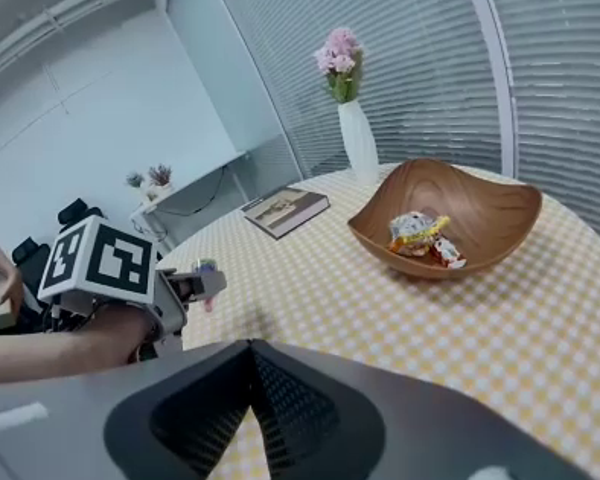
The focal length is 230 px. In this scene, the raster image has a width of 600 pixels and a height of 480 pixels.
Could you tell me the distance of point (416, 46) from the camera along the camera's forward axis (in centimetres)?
49.4

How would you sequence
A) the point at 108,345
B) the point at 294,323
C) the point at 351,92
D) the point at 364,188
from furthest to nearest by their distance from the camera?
the point at 364,188
the point at 351,92
the point at 294,323
the point at 108,345

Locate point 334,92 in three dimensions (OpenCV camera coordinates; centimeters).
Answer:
(8.7, -33.2, 47.2)

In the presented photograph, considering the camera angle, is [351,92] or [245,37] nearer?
[351,92]

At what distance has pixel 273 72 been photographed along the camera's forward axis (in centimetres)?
100.4

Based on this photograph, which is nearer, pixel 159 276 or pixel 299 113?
pixel 159 276

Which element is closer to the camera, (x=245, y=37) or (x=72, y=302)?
(x=72, y=302)

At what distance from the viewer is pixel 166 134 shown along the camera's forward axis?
1812mm

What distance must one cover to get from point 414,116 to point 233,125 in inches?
62.54

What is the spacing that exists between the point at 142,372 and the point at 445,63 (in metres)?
0.781

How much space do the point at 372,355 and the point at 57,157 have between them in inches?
111.20

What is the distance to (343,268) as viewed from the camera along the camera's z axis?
0.369 metres

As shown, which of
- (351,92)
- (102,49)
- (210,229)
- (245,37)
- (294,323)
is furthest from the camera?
(102,49)

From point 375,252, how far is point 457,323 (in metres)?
0.123

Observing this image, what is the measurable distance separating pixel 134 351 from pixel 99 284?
0.070 m

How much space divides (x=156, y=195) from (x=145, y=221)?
370 mm

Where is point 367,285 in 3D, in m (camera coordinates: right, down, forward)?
(0.096, 0.064, 0.324)

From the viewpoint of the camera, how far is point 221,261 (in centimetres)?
52.2

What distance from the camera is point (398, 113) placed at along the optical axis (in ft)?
2.256

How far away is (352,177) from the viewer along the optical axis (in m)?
0.663

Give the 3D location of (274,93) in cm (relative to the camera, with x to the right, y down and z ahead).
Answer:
(-11.5, -79.1, 111.1)

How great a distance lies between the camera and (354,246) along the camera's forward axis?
0.406 m

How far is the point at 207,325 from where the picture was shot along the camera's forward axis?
356mm
